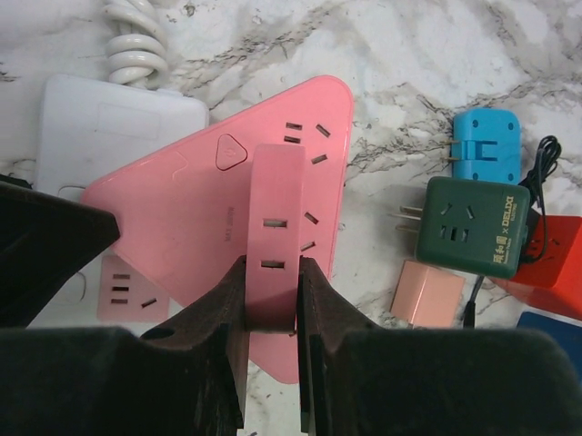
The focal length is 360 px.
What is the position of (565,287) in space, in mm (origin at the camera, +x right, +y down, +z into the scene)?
(185, 46, 240)

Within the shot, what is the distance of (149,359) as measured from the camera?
44 millimetres

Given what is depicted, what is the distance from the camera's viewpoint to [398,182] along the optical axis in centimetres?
26.5

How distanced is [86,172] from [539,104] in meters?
0.353

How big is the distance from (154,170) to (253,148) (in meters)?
0.044

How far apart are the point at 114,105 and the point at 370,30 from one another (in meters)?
0.181

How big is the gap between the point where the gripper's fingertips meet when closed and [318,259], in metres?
0.026

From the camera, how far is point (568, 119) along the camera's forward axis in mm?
321

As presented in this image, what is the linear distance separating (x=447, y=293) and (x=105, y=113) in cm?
23.9

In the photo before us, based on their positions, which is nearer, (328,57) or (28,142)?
(28,142)

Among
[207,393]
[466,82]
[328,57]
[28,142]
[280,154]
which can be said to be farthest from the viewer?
[466,82]

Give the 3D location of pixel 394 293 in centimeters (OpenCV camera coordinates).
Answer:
(7.5, 5.5, 26.7)

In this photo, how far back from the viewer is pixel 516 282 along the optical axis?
0.867 ft

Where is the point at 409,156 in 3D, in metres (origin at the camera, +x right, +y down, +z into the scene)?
(0.087, -0.048, 0.267)

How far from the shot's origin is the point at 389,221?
10.38 inches

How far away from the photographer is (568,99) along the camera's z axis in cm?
32.0

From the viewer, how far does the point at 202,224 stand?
0.522ft

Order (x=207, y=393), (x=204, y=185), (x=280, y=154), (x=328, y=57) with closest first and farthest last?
1. (x=207, y=393)
2. (x=280, y=154)
3. (x=204, y=185)
4. (x=328, y=57)

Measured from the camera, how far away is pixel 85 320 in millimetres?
175

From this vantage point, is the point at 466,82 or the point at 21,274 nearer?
the point at 21,274

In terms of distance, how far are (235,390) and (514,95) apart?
32.4cm

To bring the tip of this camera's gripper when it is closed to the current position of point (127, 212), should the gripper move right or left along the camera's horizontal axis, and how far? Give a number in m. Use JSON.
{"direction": "left", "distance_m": 0.065}

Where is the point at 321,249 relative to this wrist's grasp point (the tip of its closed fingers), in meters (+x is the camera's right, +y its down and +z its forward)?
(0.019, -0.006, 0.018)

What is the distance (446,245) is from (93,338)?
0.696 feet

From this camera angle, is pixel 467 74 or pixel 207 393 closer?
pixel 207 393

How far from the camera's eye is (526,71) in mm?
302

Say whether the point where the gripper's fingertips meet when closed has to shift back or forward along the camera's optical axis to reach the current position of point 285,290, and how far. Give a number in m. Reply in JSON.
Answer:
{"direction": "back", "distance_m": 0.040}
